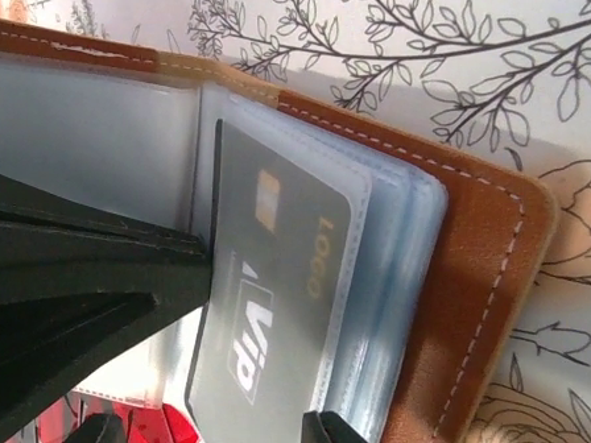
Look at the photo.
Can you measure point [251, 19] to the card at [261, 301]?
1: 0.063 meters
2: 0.030 meters

1: 0.063 meters

How long would a straight line from point [388, 414] to point [581, 292] be?
1: 0.026 meters
2: 0.038 meters

2: 0.038 meters

Say the depth of the card at [261, 301].
1: 0.263 meters
2: 0.121 meters
3: 0.178 meters

2: 0.121 meters

How much distance separates the camera from point [251, 19]?
1: 0.490 meters
2: 0.129 meters
3: 0.066 meters
4: 0.252 meters

2: 0.129 meters

I'm trying to tell which is farther from the camera, point [206, 129] or point [538, 74].
1: point [206, 129]
2: point [538, 74]

1: point [206, 129]

Point [512, 174] or point [246, 133], which one's closer?
1: point [512, 174]
2: point [246, 133]

1: point [512, 174]

How far does point [581, 292] lie from the point of view of this shot?
1: 0.123 meters
2: 0.086 meters

2: 0.086 meters

